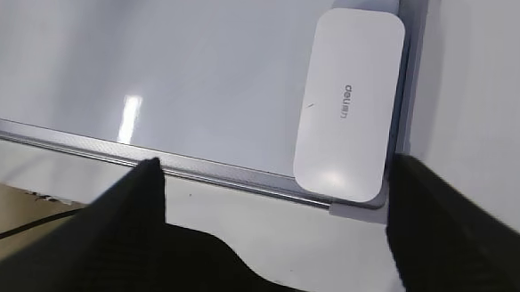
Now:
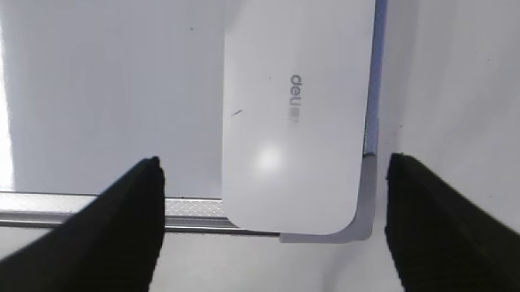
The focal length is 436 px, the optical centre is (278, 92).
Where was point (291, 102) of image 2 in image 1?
[344, 102]
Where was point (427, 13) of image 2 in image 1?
[448, 70]
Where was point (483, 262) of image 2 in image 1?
on the gripper
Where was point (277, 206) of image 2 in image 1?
[327, 172]
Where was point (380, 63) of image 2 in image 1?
[413, 99]
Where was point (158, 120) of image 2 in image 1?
[262, 117]
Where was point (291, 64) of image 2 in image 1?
[346, 79]
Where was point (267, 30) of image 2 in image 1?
[335, 58]
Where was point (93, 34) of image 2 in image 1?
[235, 60]
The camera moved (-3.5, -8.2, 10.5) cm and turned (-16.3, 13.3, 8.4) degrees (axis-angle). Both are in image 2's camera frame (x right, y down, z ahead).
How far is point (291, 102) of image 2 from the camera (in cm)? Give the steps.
Same point in image 1: (344, 102)
Lens distortion: small
Corrected for the turn = (344, 102) rotated by (16.3, -13.3, -8.4) degrees = (234, -27)
Shift in y = -27 - 102 = -129 px
Pixels from centre = -27 - 92 = -119 px
Depth = (focal length * move down - pixels from centre * move ahead) / shift = (436 * (-8.2) - (-119) * 10.5) / (-129) = (-3575.2 - (-1249.5)) / (-129) = -2325.7 / (-129) = 18.0 cm
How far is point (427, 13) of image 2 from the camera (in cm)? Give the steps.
Same point in image 1: (448, 70)
Lens distortion: small
Corrected for the turn = (448, 70) rotated by (16.3, -13.3, -8.4) degrees = (332, -72)
Shift in x = 332 - 427 = -95 px
Pixels from centre = 332 - 278 = 54 px
Depth = (focal length * move right - pixels from centre * move ahead) / shift = (436 * (-3.5) - 54 * 10.5) / (-95) = (-1526 - 567) / (-95) = -2093 / (-95) = 22.0 cm
